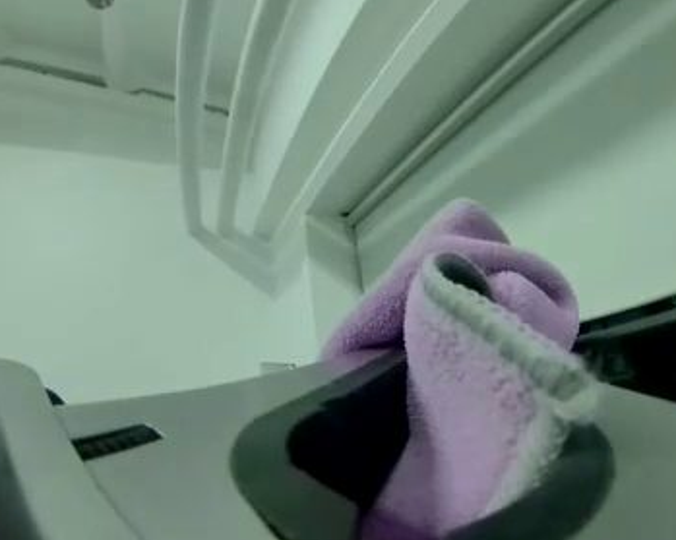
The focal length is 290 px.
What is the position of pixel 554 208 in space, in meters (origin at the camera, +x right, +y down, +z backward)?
(0.449, -0.115, -0.491)

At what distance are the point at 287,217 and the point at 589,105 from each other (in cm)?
150.7

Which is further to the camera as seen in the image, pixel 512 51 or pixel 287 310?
pixel 287 310

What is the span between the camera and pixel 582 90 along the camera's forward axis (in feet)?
1.258

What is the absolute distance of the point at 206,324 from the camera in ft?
6.209

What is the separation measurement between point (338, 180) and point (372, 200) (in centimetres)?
17.1

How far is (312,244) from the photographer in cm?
133.6

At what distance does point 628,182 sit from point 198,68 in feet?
3.964

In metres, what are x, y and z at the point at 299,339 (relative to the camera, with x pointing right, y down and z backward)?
(-0.188, 0.332, -1.474)

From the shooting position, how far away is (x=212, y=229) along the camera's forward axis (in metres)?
2.064

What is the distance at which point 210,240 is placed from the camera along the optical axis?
2038mm

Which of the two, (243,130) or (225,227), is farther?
(225,227)

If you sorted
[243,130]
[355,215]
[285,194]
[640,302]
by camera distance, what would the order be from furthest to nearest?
[285,194], [355,215], [243,130], [640,302]

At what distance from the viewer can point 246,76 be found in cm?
85.6

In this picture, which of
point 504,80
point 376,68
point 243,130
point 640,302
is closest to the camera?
point 640,302

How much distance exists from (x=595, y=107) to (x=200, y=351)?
2.152m

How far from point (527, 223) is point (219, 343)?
1842 mm

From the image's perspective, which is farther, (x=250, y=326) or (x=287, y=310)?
(x=250, y=326)

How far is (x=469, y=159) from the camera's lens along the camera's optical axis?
27.82 inches

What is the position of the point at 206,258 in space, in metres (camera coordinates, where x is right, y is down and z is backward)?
(-0.873, -0.054, -1.998)

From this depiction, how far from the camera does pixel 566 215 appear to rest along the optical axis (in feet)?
1.535

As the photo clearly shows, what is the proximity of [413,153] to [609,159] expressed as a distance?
2.007 ft

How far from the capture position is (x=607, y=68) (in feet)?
1.055
